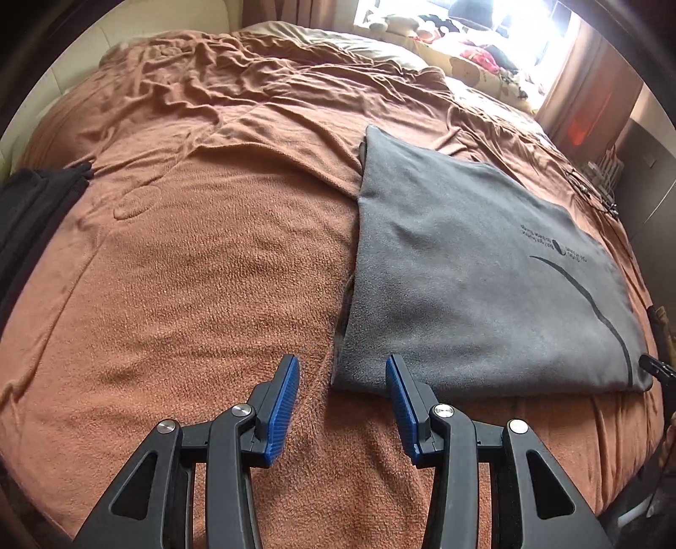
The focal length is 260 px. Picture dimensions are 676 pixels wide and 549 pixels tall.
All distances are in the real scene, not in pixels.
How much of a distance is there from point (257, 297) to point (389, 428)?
0.110m

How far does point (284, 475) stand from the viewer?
0.102 m

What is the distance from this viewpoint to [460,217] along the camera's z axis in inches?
9.05

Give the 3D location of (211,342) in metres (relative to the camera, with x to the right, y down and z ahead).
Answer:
(-0.074, 0.028, 0.136)

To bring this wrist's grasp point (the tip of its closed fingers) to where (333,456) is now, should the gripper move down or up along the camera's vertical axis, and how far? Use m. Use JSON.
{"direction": "down", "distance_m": 0.048}

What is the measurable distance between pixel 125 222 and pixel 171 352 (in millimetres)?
140

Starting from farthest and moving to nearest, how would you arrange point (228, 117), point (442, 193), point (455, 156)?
point (455, 156), point (228, 117), point (442, 193)

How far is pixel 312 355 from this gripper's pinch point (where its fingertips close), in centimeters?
2.1

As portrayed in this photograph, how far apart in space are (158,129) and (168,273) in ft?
1.024

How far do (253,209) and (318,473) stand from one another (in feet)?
0.623

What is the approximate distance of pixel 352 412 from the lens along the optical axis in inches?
5.06

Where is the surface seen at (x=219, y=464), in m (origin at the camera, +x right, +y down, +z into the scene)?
(-0.032, 0.045, 0.052)

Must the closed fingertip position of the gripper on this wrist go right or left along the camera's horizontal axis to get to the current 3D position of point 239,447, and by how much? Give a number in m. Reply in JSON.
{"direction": "left", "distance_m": 0.029}

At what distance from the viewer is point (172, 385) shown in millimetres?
117

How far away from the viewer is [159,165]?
0.714ft

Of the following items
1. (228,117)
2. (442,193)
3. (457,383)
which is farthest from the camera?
(228,117)

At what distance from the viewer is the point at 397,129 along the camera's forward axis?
0.382 m

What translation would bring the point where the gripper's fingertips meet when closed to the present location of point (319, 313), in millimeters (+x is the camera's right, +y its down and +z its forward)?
(-12, -23, 29)

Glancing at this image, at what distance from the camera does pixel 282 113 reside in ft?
1.095

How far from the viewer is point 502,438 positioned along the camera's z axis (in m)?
0.064

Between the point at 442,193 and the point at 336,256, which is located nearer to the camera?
the point at 336,256

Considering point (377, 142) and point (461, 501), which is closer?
point (461, 501)

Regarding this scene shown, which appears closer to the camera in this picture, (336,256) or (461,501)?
(461,501)

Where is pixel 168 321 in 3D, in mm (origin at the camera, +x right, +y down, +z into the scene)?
(-107, 17, 137)

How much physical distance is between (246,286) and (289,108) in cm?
36.6

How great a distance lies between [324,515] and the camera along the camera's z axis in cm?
9.5

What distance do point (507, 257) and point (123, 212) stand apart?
36.9 cm
